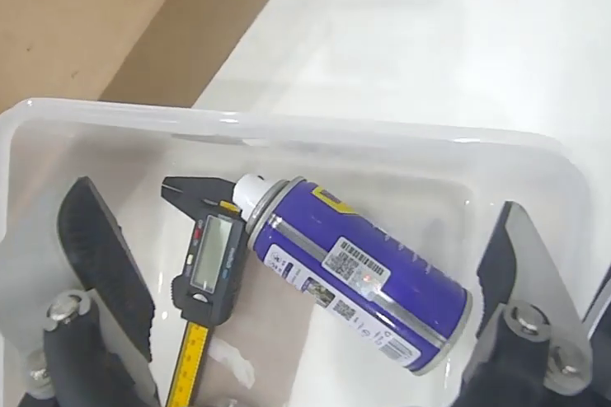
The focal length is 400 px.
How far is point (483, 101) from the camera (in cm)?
19.1
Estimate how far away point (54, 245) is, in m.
0.093
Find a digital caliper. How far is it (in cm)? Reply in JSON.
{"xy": [209, 266], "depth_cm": 20.4}
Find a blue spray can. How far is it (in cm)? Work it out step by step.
Location: (362, 278)
Edges: (233, 185), (455, 343)
Span in pixels = √((455 − 233)² + (343 − 185)²) = 272 px
Physical span ≈ 11.5 cm
Distance = focal length × physical span / span in pixels = 400 × 11.5 / 272 = 16.9 cm
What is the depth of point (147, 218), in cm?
23.9
